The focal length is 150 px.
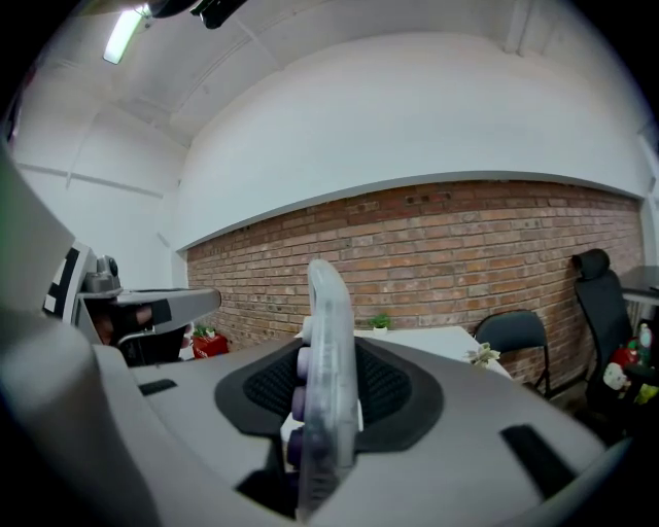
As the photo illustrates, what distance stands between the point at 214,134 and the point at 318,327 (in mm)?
2188

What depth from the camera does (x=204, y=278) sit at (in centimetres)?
132.1

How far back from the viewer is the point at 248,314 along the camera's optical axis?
1048 mm

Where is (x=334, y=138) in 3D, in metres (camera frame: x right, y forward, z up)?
(0.026, 0.667, 0.625)

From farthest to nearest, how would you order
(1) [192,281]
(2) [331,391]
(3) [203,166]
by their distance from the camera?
(1) [192,281], (3) [203,166], (2) [331,391]

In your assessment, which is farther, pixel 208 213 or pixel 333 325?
pixel 208 213

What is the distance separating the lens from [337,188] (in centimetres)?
65.8

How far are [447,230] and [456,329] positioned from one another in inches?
17.82

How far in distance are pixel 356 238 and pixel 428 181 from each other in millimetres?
430

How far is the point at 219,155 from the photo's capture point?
1069 millimetres

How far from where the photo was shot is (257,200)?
83.8 cm

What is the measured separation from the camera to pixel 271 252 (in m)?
0.971

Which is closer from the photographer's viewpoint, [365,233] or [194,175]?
[365,233]

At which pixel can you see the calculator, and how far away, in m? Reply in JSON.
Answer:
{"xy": [327, 350], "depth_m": 0.084}

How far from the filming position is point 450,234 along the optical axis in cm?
59.9

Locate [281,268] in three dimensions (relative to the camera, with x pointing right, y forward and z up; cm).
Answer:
(-29.2, 93.5, -4.0)

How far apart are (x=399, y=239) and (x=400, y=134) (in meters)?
0.492

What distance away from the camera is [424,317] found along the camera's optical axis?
0.633 metres
